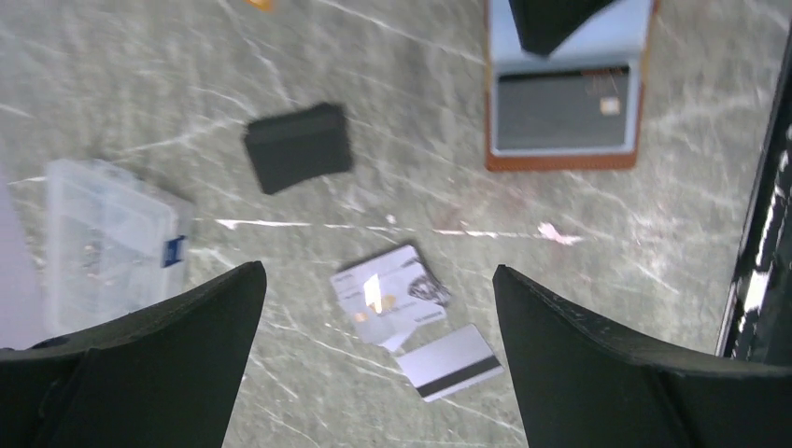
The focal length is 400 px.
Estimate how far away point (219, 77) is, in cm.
34.9
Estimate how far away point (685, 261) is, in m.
0.293
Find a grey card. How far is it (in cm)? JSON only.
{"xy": [560, 112], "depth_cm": 27.8}
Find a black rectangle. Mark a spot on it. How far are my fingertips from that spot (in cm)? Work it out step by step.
Where the fingertips would meet: pixel (378, 273), depth: about 14.9 cm
Black rectangle: pixel (300, 146), depth: about 33.9 cm
Ahead = object depth - fingertip depth = 33.9 - 14.9 = 19.0 cm
Right of the fingertips: about -7.4 cm
Down from the fingertips: about -8.5 cm
Distance = sqrt(ahead^2 + right^2 + down^2) = sqrt(19.0^2 + (-7.4)^2 + (-8.5)^2) = 22.1 cm
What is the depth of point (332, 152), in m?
0.334
